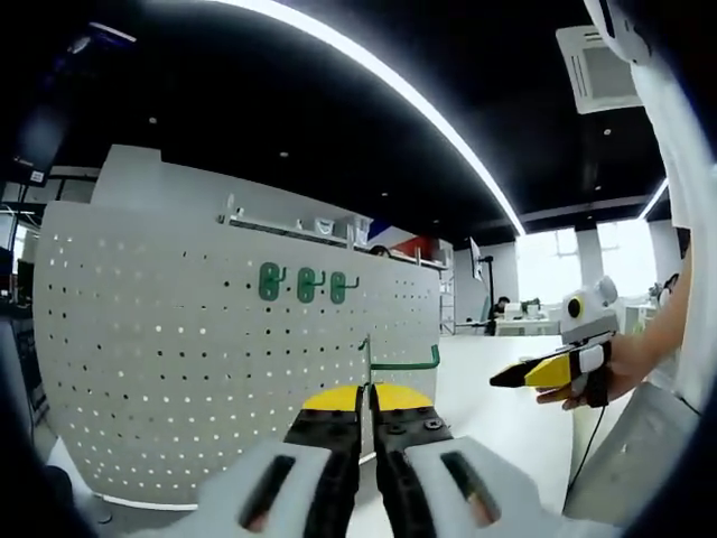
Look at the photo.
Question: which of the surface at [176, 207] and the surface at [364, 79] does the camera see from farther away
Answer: surface at [176, 207]

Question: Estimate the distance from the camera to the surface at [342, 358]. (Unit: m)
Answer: 0.32

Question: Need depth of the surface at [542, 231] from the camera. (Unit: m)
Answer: 4.50

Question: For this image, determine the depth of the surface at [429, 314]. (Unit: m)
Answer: 0.50

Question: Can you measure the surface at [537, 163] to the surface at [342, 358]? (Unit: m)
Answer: 3.88

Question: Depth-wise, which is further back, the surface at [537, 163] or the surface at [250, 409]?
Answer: surface at [537, 163]

